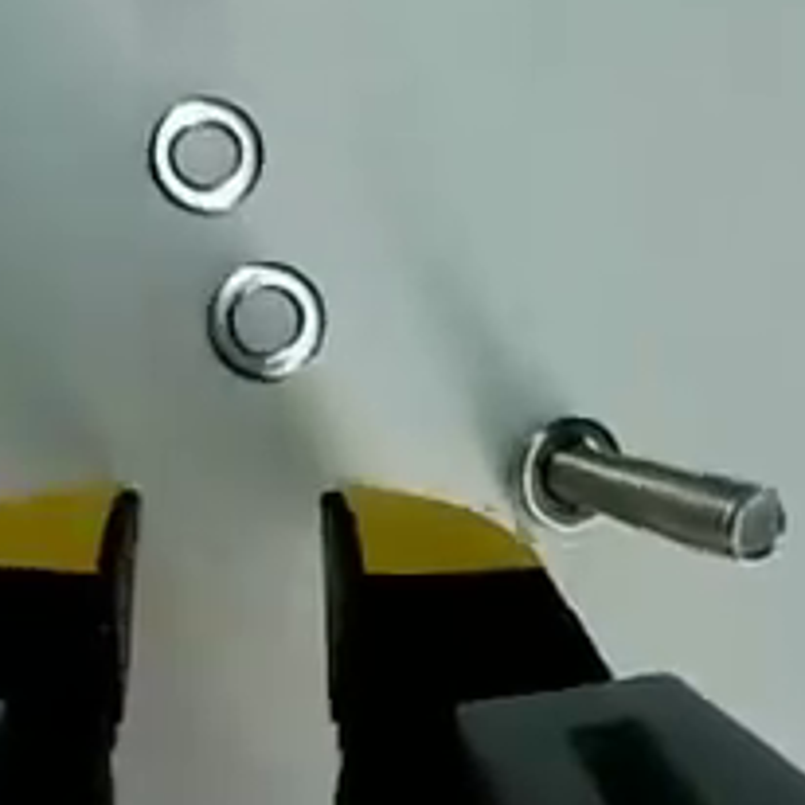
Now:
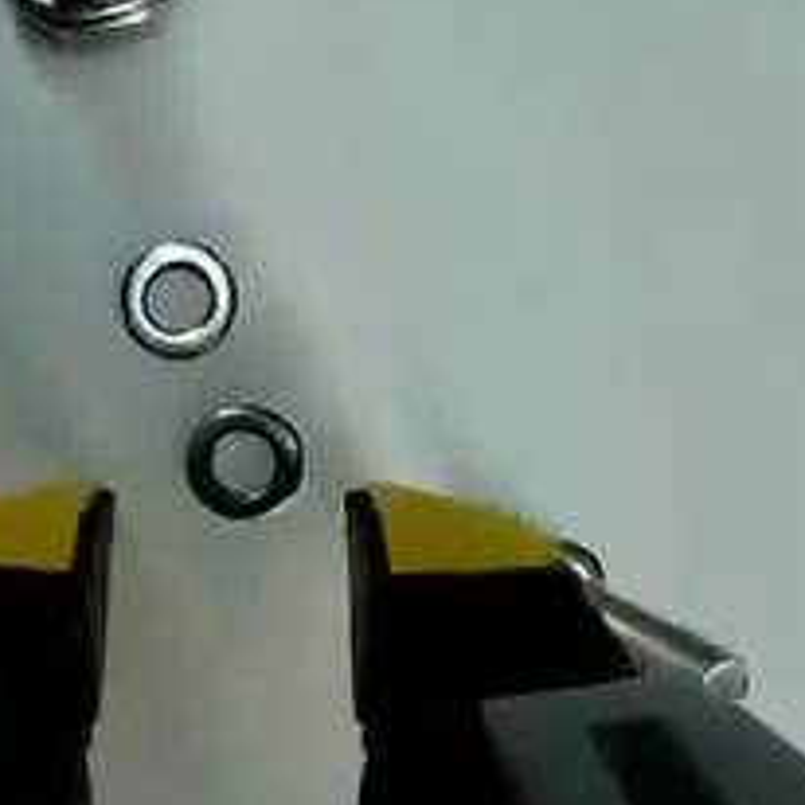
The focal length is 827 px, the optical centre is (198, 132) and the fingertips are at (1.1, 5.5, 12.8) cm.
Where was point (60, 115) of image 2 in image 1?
out of view
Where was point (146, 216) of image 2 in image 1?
[177, 75]
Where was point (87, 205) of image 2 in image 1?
[120, 61]
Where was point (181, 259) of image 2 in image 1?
[210, 119]
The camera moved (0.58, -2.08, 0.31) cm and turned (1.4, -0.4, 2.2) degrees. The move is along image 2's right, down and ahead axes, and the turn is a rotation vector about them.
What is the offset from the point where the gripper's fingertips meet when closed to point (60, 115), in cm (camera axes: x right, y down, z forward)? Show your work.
Same point in image 1: out of view, so can't triangulate
Depth: about 14.5 cm
Right of the camera = (x - centre x) * depth / focal length = (60 - 198) * 14.5 / 827 = -2.4 cm
Down from the camera = (y - centre y) * depth / focal length = (115 - 132) * 14.5 / 827 = -0.3 cm
From the fingertips = (right, down, depth) - fingertips = (-2.4, -0.3, 14.5) - (1.1, 5.5, 12.8) = (-3.5, -5.8, 1.7) cm
Between the fingers? no
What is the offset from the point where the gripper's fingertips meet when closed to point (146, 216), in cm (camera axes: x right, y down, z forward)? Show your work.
Same point in image 1: (177, 75)
Lens distortion: small
With the camera's turn undone = (177, 75) rotated by (-1.4, 0.4, -2.2) degrees = (181, 96)
Shift in y = 96 - 216 = -120 px
Pixels from centre = 96 - 132 = -36 px
Depth = (focal length * move down - pixels from centre * move ahead) / shift = (827 * (-2.08) - (-36) * 0.31) / (-120) = (-1720.16 - (-11.16)) / (-120) = -1709 / (-120) = 14.2 cm
Right of the camera = (x - centre x) * depth / focal length = (146 - 198) * 14.2 / 827 = -0.9 cm
Down from the camera = (y - centre y) * depth / focal length = (216 - 132) * 14.2 / 827 = 1.4 cm
From the fingertips = (right, down, depth) - fingertips = (-0.9, 1.4, 14.2) - (1.1, 5.5, 12.8) = (-2.0, -4.1, 1.4) cm
Between the fingers? no
